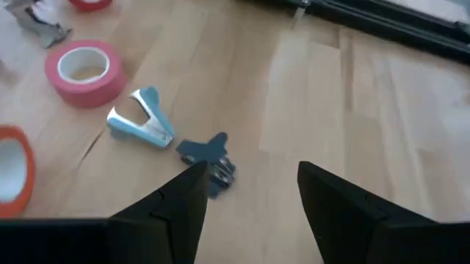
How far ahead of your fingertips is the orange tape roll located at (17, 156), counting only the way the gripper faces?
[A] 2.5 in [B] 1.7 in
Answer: [A]
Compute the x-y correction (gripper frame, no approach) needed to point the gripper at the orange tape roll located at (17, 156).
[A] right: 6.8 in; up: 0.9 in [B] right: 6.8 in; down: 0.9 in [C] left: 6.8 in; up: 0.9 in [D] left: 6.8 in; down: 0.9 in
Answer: [D]
